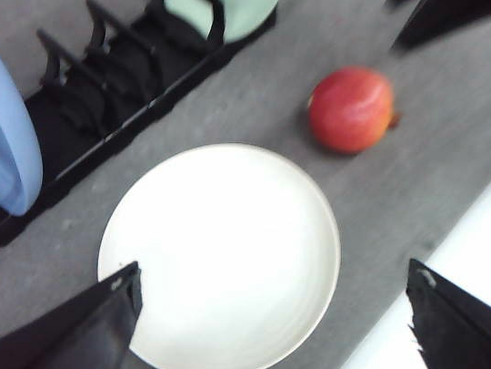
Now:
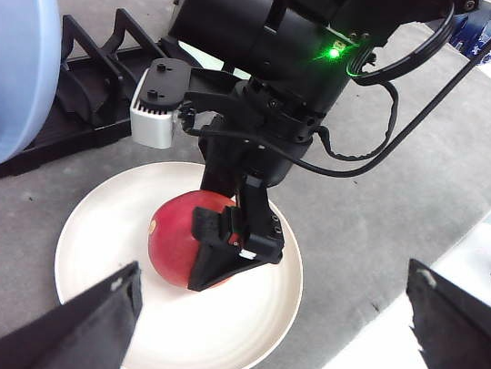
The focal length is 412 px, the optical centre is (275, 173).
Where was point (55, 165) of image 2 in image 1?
[82, 185]
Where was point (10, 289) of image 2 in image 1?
hidden
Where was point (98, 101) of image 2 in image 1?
[99, 109]
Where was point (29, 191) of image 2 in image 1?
[67, 219]
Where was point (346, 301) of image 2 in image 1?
[394, 248]
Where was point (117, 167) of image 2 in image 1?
[139, 170]
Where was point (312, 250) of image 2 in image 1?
[349, 201]
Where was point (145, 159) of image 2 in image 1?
[164, 153]
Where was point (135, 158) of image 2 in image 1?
[153, 154]
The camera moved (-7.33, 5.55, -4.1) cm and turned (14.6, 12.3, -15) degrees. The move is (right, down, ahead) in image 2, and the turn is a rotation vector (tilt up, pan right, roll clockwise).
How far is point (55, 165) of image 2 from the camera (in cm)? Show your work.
In image 1: (82, 185)
Lens distortion: small
Corrected for the turn = (82, 185) rotated by (-14.6, -12.3, 15) degrees = (-57, 228)
Parallax in x = -57 - 55 = -112 px
Pixels from centre = -57 - 275 = -332 px
Depth = (focal length * move right - pixels from centre * move ahead) / parallax = (412 * (-7.33) - (-332) * (-4.1)) / (-112) = (-3019.96 - 1361.2) / (-112) = -4381.16 / (-112) = 39.1 cm
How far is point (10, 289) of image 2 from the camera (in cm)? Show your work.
In image 1: hidden, so can't triangulate
Depth: about 31.1 cm
